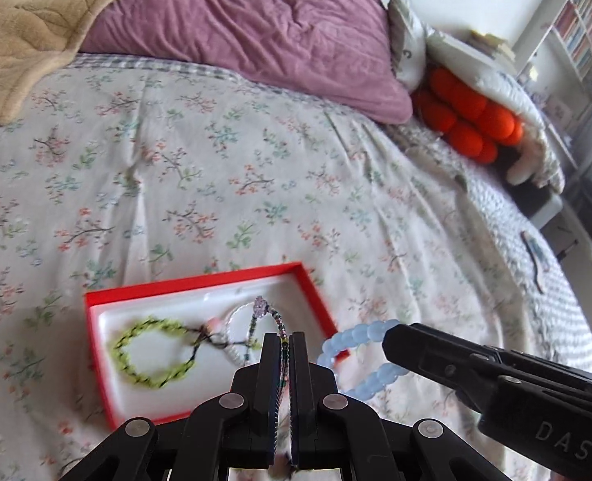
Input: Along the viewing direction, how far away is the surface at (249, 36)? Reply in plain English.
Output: Its depth is about 0.517 meters.
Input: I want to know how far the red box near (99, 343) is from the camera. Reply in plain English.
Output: Looks like 0.158 meters.
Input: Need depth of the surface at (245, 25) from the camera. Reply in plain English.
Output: Somewhere near 0.509 meters.
